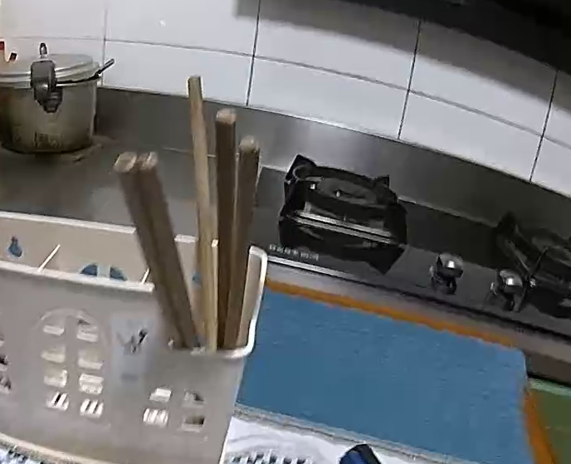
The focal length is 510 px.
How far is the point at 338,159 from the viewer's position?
3.537 feet

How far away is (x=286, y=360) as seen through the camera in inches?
17.25

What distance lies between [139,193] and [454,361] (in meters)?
0.396

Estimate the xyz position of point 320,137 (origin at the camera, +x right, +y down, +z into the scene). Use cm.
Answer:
(7.9, -19.8, 106.7)

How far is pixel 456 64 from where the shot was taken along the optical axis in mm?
1010

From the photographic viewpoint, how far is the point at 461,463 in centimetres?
36.8

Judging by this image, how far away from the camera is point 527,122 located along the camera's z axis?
1037mm

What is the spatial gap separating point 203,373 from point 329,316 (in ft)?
0.804

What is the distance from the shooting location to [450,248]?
2.905ft

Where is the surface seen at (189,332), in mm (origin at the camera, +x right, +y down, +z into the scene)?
(-48, 50, 250)

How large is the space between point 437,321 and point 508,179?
56.6 cm

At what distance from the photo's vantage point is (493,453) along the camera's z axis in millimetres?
385

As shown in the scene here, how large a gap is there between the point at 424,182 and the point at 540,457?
741 millimetres

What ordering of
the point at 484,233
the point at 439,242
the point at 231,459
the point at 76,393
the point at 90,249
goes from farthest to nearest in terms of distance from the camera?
the point at 484,233, the point at 439,242, the point at 231,459, the point at 90,249, the point at 76,393

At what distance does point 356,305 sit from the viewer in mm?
594

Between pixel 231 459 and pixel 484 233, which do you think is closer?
pixel 231 459

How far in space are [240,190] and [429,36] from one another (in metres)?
0.957

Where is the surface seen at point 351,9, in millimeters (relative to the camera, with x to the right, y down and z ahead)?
(158, -456, 985)

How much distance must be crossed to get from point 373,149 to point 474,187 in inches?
9.34

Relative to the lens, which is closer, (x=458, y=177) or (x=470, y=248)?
(x=470, y=248)

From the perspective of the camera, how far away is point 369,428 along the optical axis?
385 mm

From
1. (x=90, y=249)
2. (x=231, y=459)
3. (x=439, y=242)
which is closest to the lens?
(x=90, y=249)

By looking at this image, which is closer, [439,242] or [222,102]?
[439,242]
